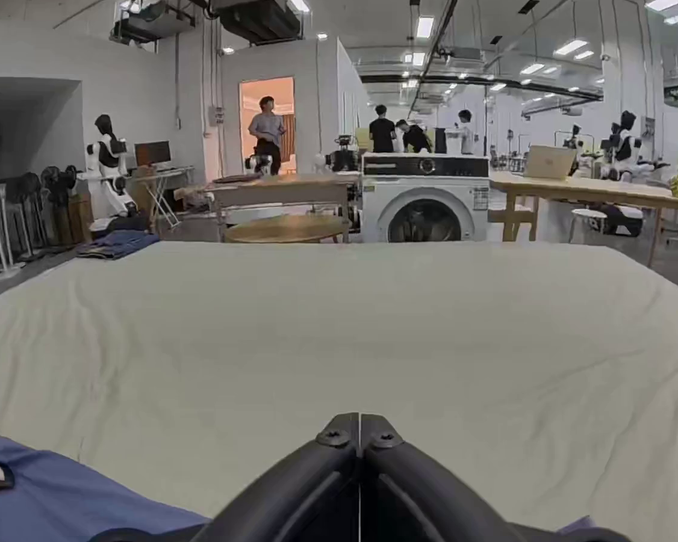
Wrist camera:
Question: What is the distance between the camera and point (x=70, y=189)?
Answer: 3.59 m

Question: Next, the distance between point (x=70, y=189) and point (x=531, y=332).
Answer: 5.13 m

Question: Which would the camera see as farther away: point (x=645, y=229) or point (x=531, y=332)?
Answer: point (x=645, y=229)

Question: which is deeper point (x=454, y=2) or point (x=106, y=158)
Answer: point (x=454, y=2)

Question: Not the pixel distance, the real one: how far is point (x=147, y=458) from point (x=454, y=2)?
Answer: 6.84 m

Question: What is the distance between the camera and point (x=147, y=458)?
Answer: 0.30 m

